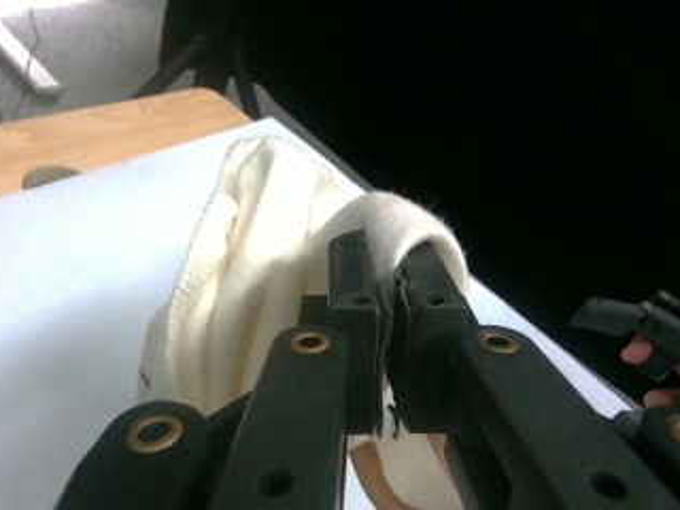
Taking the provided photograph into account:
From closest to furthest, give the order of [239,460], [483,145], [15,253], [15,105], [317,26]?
[239,460], [15,253], [483,145], [317,26], [15,105]

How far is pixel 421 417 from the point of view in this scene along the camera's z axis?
8.2 centimetres

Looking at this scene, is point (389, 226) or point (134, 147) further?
point (134, 147)

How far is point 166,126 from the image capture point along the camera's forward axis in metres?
0.48

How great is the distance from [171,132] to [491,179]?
629mm

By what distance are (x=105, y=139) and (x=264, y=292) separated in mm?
382

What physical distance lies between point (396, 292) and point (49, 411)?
0.778ft

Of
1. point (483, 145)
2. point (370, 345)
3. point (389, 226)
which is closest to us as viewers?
point (370, 345)

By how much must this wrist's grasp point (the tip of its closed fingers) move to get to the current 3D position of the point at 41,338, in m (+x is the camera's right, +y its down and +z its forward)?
(-0.182, 0.041, 0.151)

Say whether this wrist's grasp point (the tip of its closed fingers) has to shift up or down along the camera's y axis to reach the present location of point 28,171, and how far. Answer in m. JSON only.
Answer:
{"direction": "up", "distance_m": 0.075}

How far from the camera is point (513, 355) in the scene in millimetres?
70

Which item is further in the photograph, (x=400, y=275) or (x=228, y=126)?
(x=228, y=126)

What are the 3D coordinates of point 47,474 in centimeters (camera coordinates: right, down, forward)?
(-14.4, 10.8, 22.3)

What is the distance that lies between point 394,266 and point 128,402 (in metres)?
0.23

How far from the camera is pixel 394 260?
0.10 metres

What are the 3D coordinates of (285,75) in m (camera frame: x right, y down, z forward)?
(-0.150, -0.496, 1.271)

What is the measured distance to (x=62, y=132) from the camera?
411 mm

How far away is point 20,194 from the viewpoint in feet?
1.06

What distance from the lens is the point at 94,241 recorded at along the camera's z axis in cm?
32.5

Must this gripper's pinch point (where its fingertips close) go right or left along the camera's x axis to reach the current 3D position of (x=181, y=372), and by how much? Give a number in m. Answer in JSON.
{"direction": "left", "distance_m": 0.049}

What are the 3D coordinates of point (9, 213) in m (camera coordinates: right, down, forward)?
(-0.226, -0.028, 0.310)

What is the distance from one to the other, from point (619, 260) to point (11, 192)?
86.3cm

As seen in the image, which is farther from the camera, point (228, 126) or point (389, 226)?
point (228, 126)

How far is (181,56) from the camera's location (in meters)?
1.33

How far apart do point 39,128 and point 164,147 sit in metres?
0.11

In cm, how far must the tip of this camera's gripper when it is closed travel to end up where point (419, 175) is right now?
92.4

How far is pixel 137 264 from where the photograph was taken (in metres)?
0.33
